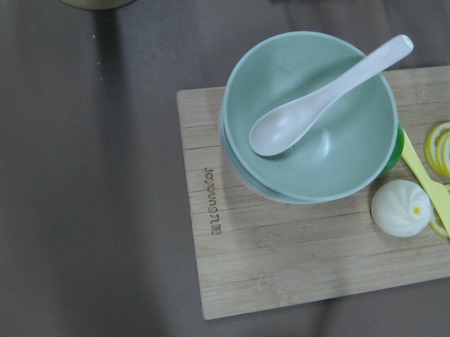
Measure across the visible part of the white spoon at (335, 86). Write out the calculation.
Real span ≈ 14.7 cm
Opposite edges: (252, 149), (404, 35)
Span in the image = √((404 - 252)² + (149 - 35)²) = 190 px
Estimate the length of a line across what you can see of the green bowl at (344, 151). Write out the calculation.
Real span ≈ 13.5 cm
Opposite edges: (246, 53), (372, 179)
Span in the image = √((372 - 246)² + (179 - 53)²) = 178 px
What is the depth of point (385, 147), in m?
0.252
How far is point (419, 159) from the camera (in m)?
0.366
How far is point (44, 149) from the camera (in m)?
0.335
